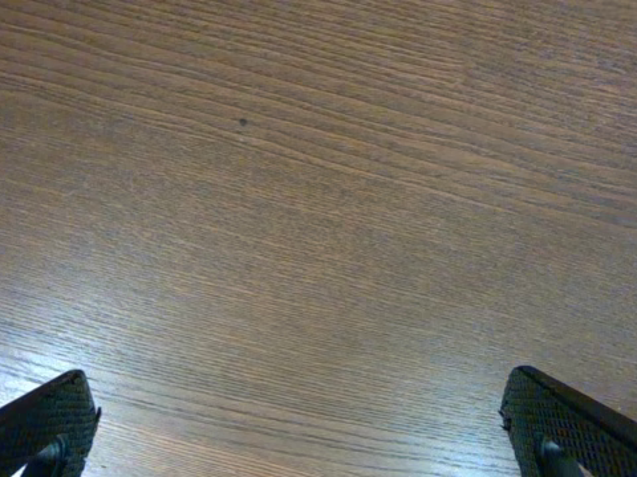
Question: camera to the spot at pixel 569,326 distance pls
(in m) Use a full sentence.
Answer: The camera is separated from the spot at pixel 569,326 by 0.23 metres.

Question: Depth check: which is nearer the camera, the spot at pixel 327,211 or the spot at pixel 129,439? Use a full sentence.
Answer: Between the spot at pixel 327,211 and the spot at pixel 129,439, the one more in the foreground is the spot at pixel 327,211.

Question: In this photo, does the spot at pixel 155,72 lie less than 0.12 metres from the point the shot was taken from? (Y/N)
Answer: N

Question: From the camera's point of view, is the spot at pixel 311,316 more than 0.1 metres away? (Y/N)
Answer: Y

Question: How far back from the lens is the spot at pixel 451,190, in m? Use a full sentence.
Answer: The scene depth at the spot at pixel 451,190 is 0.22 metres.

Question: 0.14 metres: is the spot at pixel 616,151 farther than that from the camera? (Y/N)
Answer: Y

